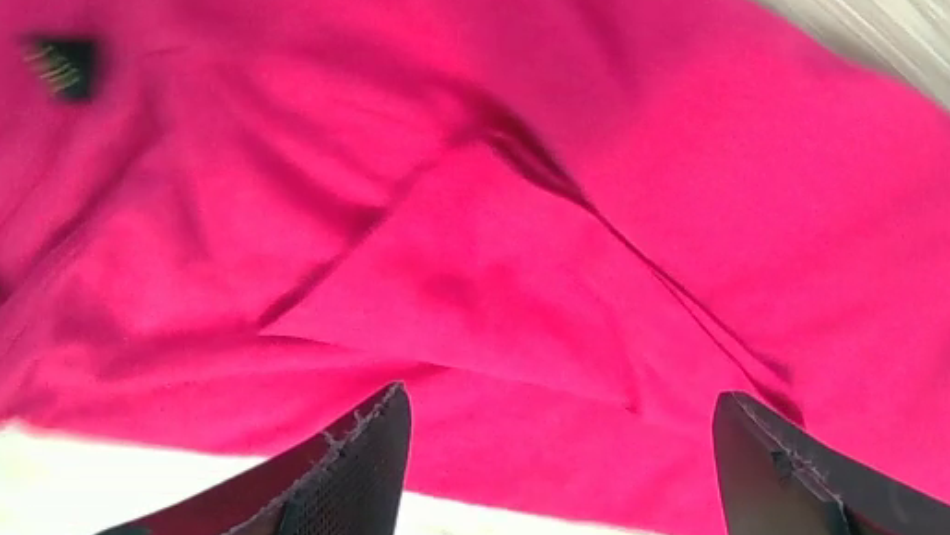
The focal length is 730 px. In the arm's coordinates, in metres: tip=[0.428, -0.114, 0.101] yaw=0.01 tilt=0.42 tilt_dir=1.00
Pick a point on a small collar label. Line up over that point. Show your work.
Small collar label: at (61, 65)
Going straight down, the gripper lands at: (507, 260)
Offset right in the picture ≈ -0.100 m
Offset up in the picture ≈ 0.057 m
Picture right, in the arm's axes = (cos(yaw), sin(yaw)) = (cos(0.01), sin(0.01)) = (1.000, 0.010)
Picture up, in the arm's axes = (-sin(yaw), cos(yaw)) = (-0.010, 1.000)
Move = offset right * picture right + offset up * picture up = -0.100 * (1.000, 0.010) + 0.057 * (-0.010, 1.000) = (-0.101, 0.056) m
Goal = tip + move = (0.428, -0.114) + (-0.101, 0.056) = (0.327, -0.058) m
Distance to move = sqrt((-0.101)^2 + 0.056^2) = 0.115 m
Already lined up (within 0.02 m)? 0.115 >= 0.02, so no
